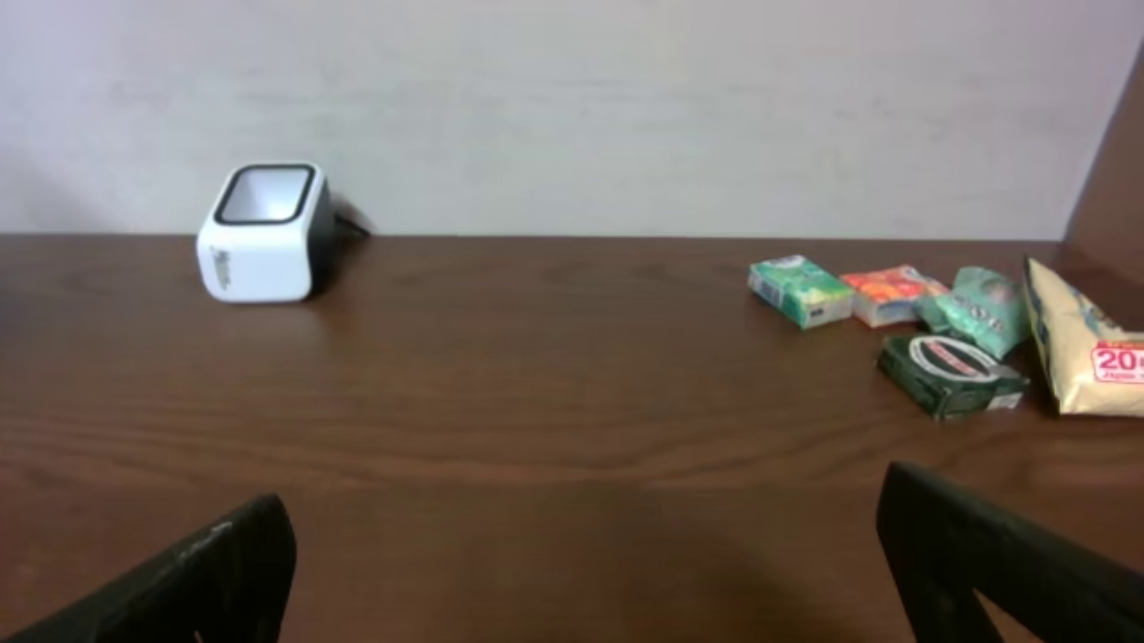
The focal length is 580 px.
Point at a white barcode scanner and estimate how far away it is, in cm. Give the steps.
Pixel: (265, 231)
Edge pixels: (201, 233), (335, 233)
Size in pixels = 335 - 201 = 134 px
Real size ≈ 11.0 cm
Distance = focal length * real size / size in pixels = 580 * 11.0 / 134 = 47.6 cm
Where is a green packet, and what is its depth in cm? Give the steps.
Pixel: (799, 292)
Edge pixels: (758, 263), (842, 318)
Size in pixels = sqrt((842 - 758)^2 + (318 - 263)^2) = 100 px
Real size ≈ 8.1 cm
Distance = focal length * real size / size in pixels = 580 * 8.1 / 100 = 47.0 cm
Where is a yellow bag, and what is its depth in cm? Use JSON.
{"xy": [1091, 340], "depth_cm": 37.2}
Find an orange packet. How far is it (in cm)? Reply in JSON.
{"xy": [889, 293], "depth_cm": 46.7}
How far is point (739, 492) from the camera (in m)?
0.321
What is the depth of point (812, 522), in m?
0.303
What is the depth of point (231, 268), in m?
0.473
